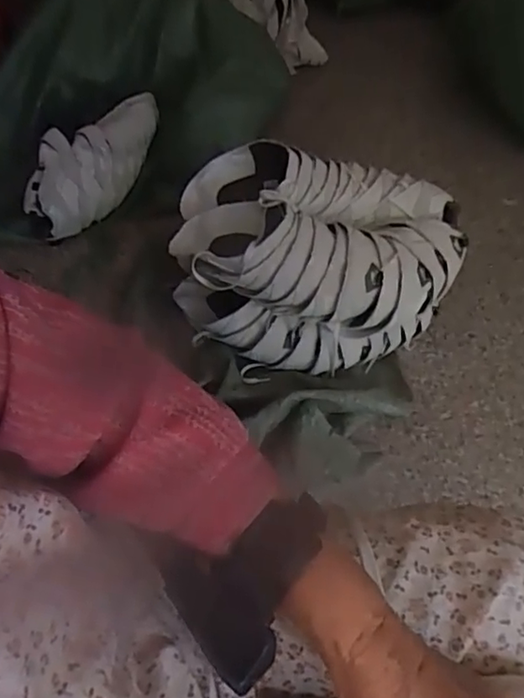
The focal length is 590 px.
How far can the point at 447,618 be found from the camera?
1.220 feet

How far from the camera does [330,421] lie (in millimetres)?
978

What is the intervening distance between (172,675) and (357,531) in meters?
0.15

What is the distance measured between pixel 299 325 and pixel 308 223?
0.558 feet

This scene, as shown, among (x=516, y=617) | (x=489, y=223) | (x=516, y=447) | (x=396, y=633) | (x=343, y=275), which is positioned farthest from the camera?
(x=489, y=223)

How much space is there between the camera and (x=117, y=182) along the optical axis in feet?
4.35

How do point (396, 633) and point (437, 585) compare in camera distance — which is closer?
point (396, 633)

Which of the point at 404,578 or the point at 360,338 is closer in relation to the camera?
the point at 404,578

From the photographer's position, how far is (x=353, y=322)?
93.5 centimetres

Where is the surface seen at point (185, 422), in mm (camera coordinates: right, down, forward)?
(-43, 41, 330)

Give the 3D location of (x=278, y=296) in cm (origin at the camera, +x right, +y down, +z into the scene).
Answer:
(2.5, -8.1, 91.4)

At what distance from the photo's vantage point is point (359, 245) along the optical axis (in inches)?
35.44

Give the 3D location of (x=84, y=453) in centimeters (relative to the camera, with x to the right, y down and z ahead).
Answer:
(-10.2, 6.0, 33.7)

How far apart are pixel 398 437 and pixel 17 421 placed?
77.9 cm

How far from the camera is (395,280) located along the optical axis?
89.7 centimetres

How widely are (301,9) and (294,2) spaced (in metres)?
0.05

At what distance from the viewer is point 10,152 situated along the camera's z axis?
4.906 feet

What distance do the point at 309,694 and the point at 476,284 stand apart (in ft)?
3.31

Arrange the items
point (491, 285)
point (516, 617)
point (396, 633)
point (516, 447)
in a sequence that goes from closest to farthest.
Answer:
point (396, 633)
point (516, 617)
point (516, 447)
point (491, 285)

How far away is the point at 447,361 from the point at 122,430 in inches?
34.35

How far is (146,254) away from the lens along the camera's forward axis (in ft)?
4.18

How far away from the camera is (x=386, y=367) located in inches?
42.67

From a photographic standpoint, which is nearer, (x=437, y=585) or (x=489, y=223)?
(x=437, y=585)
